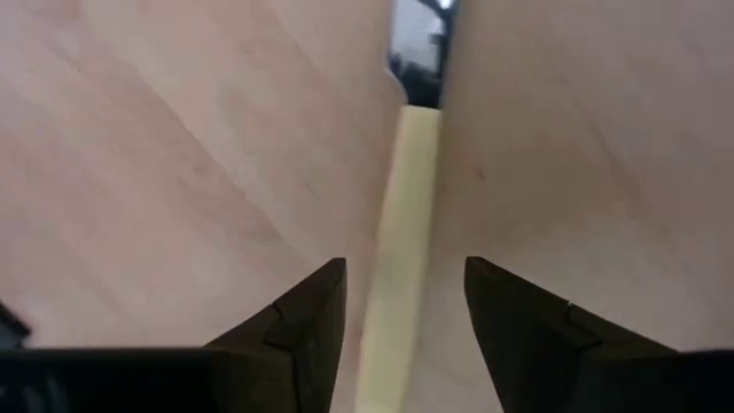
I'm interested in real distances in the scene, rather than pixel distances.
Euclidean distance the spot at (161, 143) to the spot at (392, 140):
84 millimetres
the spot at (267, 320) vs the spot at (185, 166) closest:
the spot at (267, 320)
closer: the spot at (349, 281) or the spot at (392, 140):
the spot at (392, 140)
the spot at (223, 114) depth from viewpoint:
119 millimetres
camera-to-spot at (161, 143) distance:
131 millimetres
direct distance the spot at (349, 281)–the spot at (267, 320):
68 millimetres
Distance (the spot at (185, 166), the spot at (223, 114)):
28 millimetres
